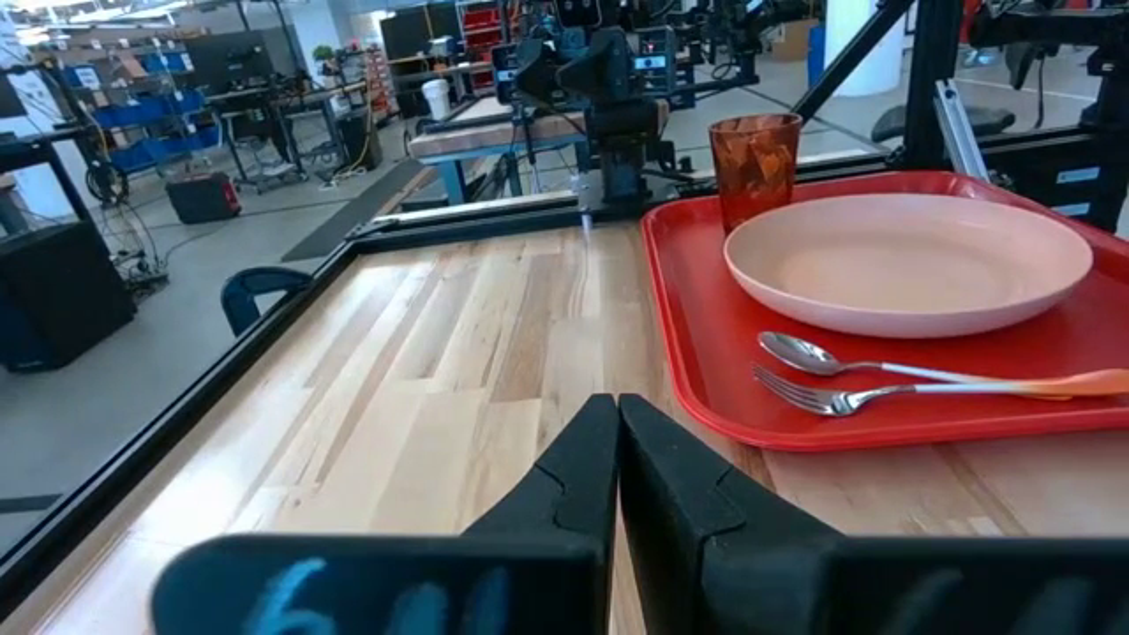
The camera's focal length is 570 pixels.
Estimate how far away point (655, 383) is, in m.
0.407
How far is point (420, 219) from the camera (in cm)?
81.4
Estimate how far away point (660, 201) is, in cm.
71.3
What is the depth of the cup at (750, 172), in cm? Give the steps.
Real size ≈ 7.9 cm
Opposite edges: (716, 178), (794, 166)
Apparent size = √((794 − 716)² + (178 − 166)²) = 79 px
Depth = focal length × real size / apparent size = 570 × 7.9 / 79 = 57.0 cm
